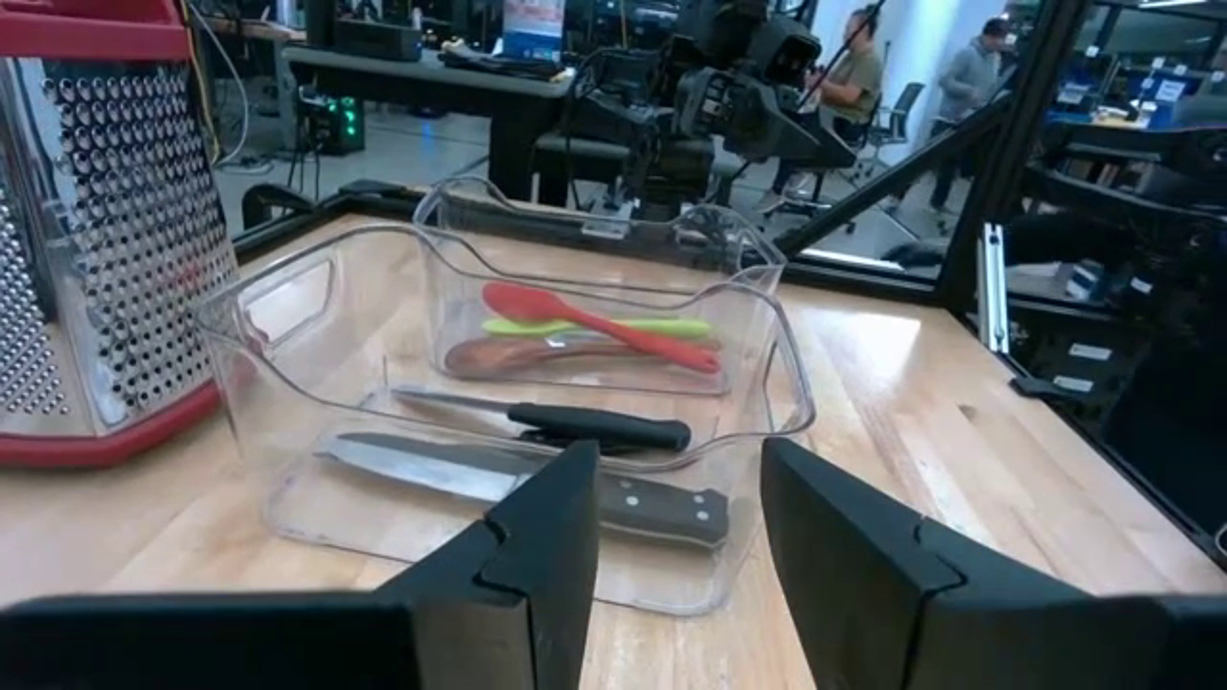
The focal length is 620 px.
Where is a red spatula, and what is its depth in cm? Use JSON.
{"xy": [522, 303], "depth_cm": 50.2}
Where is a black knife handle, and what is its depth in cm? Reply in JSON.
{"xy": [578, 422], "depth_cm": 35.5}
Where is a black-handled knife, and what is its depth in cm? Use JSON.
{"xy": [648, 508], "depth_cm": 30.8}
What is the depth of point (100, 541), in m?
0.267
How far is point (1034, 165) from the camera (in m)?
0.689
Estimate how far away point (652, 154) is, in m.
0.689
